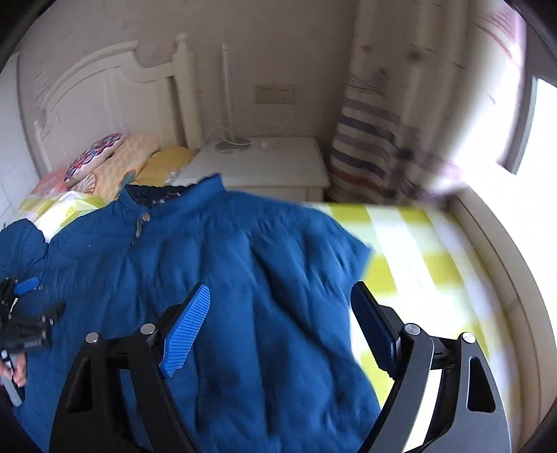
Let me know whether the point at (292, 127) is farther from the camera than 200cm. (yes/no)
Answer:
no
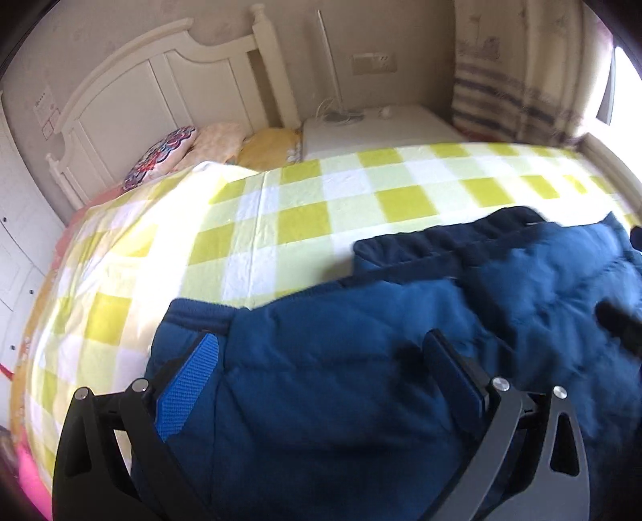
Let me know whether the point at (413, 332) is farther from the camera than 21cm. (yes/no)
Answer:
no
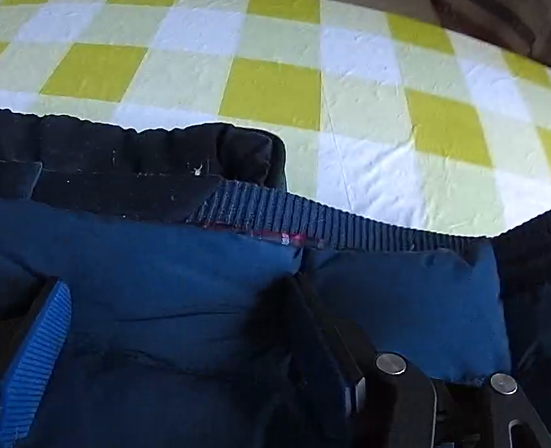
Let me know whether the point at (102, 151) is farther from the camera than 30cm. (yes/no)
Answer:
no
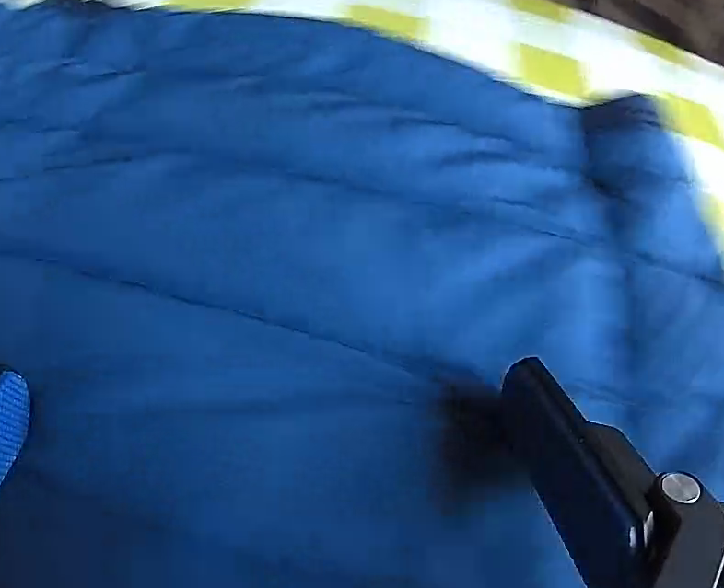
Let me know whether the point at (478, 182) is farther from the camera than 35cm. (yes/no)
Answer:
no
